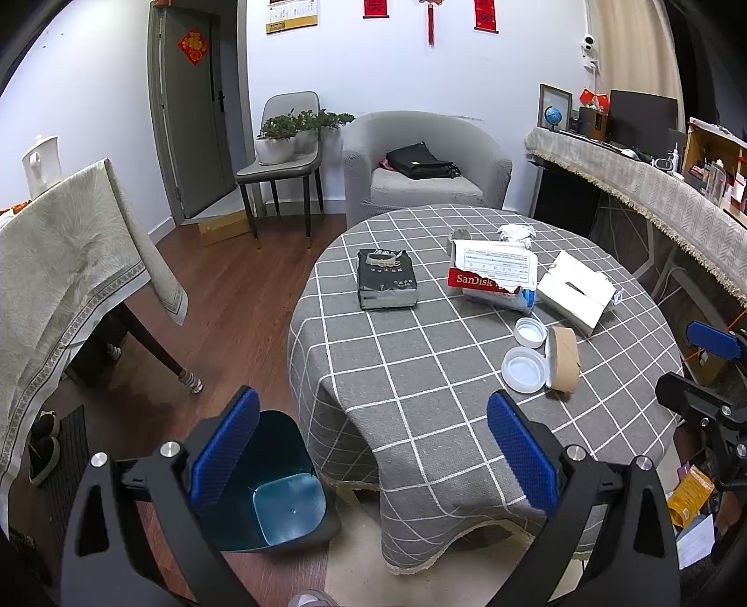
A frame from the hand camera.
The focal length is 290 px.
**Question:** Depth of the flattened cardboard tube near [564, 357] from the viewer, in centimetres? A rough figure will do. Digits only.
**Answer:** 18

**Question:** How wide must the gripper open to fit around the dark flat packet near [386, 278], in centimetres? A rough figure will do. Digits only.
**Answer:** 5

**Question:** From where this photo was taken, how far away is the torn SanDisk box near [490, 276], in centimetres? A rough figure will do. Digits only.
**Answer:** 23

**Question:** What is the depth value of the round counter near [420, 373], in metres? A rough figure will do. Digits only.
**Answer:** 0.21

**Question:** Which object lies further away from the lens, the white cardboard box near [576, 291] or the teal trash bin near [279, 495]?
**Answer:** teal trash bin

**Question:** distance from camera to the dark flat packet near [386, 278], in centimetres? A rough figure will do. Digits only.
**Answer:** 26

